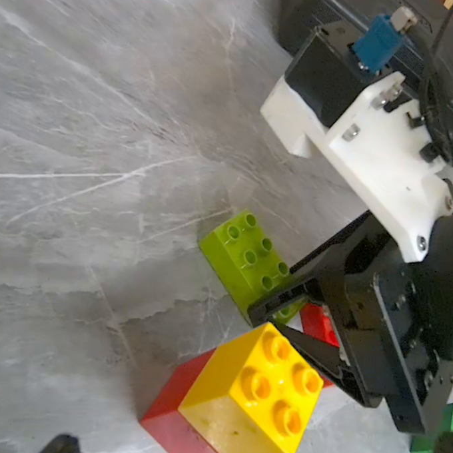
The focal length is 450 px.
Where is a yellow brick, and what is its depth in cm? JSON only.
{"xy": [247, 405], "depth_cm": 15.1}
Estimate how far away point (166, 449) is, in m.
0.202
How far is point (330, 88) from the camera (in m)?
0.177
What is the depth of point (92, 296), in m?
0.213
